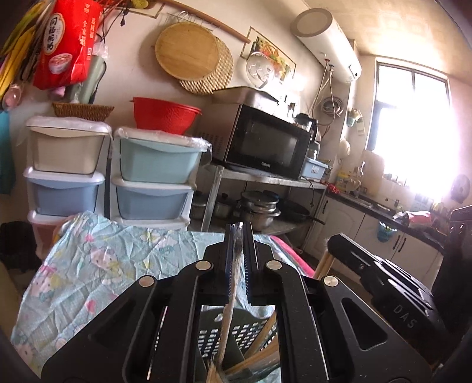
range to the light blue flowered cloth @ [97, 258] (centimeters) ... 31.5
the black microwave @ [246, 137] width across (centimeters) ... 25.3
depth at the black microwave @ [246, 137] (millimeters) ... 727
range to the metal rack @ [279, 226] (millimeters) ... 1231
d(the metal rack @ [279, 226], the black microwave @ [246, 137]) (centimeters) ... 74.2
